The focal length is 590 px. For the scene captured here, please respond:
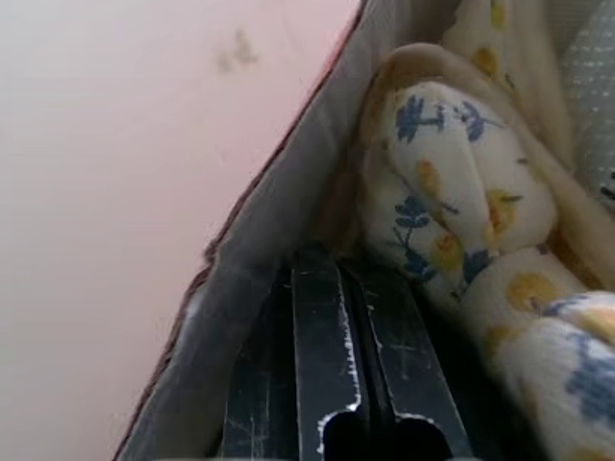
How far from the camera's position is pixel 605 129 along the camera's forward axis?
2.80 inches

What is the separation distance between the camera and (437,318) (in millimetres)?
74

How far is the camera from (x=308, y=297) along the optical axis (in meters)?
0.07

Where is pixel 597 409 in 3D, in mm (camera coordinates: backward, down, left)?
(-53, 16, -26)

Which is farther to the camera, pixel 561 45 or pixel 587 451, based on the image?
pixel 561 45

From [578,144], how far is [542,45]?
14mm

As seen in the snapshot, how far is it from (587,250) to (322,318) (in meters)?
0.03

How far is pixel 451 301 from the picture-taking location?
7.3cm

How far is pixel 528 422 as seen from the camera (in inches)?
2.27

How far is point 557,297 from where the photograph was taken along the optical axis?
63 millimetres

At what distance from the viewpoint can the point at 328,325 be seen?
6.6cm

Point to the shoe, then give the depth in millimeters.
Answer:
(496,216), 69 millimeters

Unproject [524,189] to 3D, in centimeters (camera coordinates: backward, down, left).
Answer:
(-6.9, -0.5, -2.5)

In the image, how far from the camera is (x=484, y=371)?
0.218 ft
